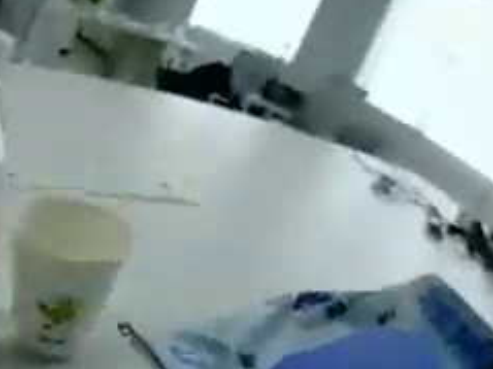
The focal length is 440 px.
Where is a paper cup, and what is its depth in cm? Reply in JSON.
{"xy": [71, 244], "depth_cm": 24.1}
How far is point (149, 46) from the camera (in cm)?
299.0
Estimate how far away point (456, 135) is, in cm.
211.4
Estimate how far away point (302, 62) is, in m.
3.027
